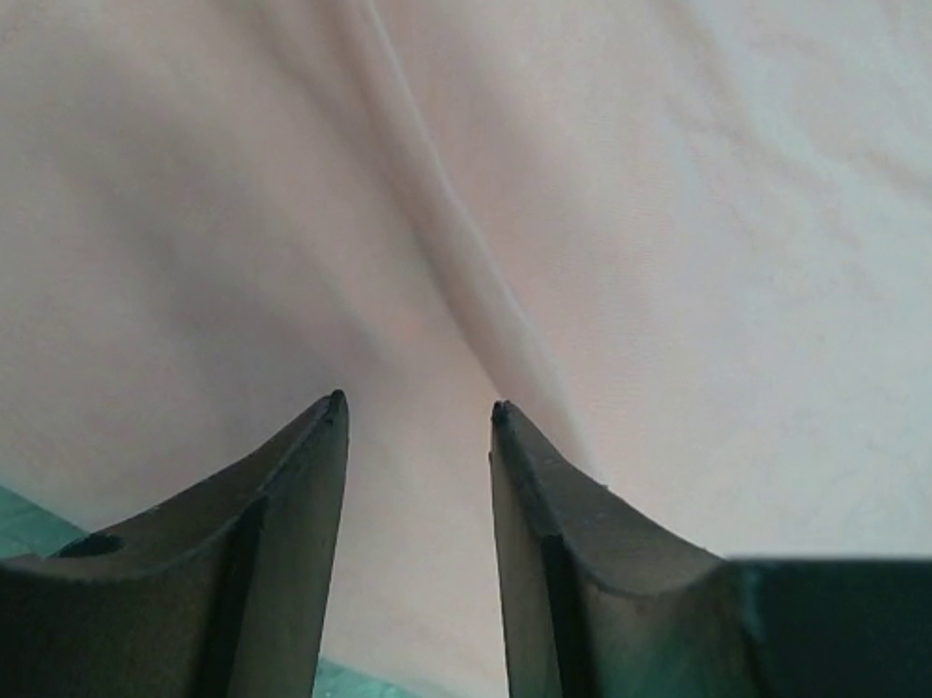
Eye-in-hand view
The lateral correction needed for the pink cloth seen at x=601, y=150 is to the right.
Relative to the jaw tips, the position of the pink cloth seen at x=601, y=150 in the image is higher.
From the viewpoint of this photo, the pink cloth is 22.4 centimetres away.
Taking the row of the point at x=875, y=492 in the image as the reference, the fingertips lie above it.
